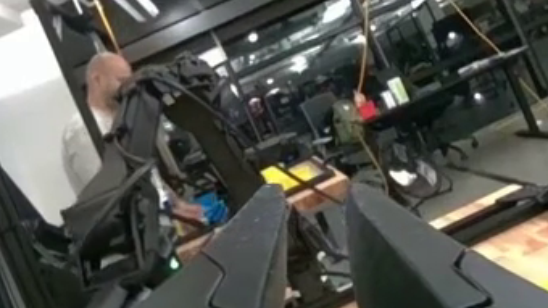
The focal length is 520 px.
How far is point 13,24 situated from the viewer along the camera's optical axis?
3488 mm

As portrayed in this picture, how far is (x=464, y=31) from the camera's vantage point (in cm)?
453.8

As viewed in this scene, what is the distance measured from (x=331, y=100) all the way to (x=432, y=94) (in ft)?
2.881

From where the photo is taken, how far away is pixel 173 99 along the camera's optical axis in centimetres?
65.2

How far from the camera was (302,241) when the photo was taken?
0.775 meters

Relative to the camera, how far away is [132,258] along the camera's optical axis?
466 millimetres

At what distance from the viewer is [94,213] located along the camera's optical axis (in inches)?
18.75

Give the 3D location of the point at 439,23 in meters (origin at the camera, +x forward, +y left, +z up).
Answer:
(4.525, -1.447, 1.144)

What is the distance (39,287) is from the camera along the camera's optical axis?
763mm

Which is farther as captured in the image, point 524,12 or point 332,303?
point 524,12

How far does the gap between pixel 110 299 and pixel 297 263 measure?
383mm

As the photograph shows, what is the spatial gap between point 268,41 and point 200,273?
453.8 centimetres

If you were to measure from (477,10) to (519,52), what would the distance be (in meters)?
0.511

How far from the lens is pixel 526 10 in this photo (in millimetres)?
4499

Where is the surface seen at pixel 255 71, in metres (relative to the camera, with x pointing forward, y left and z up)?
(4.518, 0.159, 0.714)

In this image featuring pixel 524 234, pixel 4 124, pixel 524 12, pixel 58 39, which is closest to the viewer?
pixel 524 234

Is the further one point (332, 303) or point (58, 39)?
point (58, 39)

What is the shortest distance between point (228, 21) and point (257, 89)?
2.065ft

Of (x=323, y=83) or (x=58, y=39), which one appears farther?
(x=323, y=83)

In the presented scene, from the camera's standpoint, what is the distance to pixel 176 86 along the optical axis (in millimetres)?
626

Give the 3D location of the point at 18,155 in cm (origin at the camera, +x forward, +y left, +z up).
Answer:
(346.2, 168.3, -0.9)

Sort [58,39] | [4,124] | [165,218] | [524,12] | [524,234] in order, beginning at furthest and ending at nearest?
1. [524,12]
2. [4,124]
3. [58,39]
4. [524,234]
5. [165,218]

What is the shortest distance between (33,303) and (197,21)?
3907 millimetres
